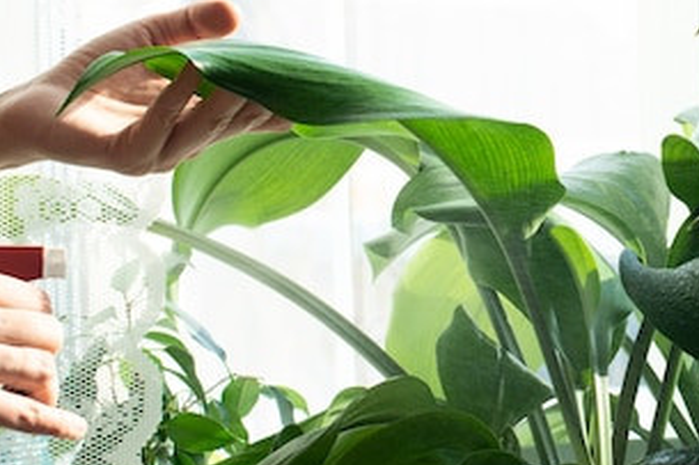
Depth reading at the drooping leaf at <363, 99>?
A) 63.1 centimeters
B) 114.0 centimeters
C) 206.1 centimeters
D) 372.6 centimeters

B

